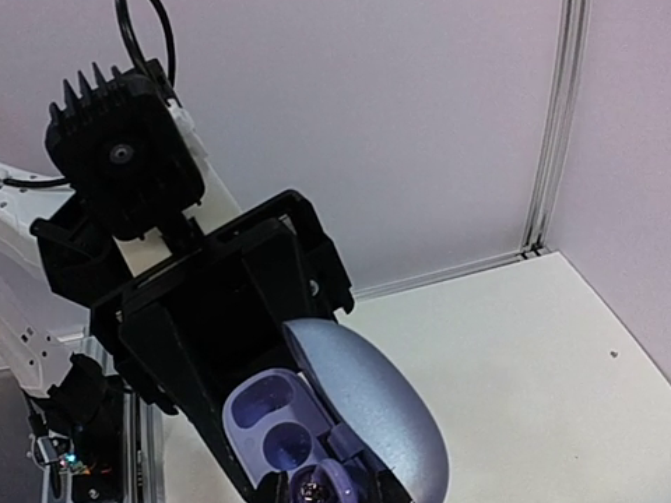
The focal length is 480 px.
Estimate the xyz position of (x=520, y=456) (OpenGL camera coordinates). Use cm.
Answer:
(22.6, -24.9, -51.6)

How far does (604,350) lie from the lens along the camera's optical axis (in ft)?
2.057

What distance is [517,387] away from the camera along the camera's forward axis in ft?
1.954

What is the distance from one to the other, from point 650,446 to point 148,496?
2.091 feet

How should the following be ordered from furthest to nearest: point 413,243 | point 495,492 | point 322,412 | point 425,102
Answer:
point 413,243 → point 425,102 → point 495,492 → point 322,412

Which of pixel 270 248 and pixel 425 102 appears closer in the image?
pixel 270 248

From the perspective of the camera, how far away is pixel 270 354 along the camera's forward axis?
185 mm

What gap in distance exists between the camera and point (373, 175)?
69.4cm

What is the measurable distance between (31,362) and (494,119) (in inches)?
27.57

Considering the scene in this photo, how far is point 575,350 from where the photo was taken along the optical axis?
635mm

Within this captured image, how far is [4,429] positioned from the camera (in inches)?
21.74

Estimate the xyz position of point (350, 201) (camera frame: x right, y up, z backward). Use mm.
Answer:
(22, 74, -712)

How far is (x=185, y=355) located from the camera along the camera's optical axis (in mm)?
146

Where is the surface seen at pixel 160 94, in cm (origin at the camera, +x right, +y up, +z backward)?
(-4.9, 4.4, -12.3)

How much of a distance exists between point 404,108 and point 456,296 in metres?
0.303

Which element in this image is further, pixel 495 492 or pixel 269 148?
pixel 269 148

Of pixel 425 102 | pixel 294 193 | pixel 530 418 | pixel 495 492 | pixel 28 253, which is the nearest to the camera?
pixel 294 193

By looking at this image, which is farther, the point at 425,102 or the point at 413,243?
the point at 413,243

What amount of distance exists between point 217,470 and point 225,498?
0.132 feet

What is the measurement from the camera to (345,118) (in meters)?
0.626

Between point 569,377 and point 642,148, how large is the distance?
334mm

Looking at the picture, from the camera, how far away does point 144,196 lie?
0.458 ft

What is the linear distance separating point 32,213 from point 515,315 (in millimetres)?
652
